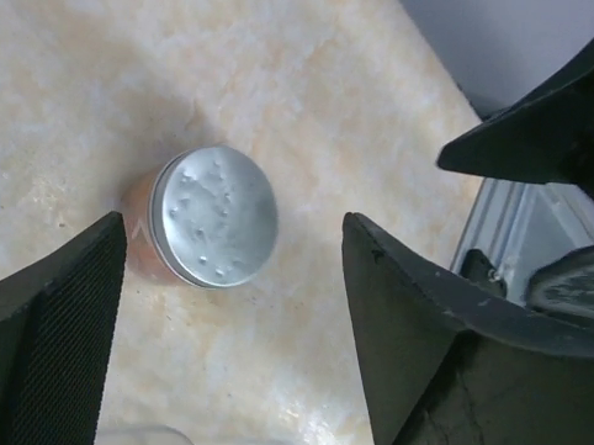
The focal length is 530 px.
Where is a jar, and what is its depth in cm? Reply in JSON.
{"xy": [210, 217], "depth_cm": 30.5}
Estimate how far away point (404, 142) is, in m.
0.534
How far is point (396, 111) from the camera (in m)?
0.536
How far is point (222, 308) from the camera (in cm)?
37.8
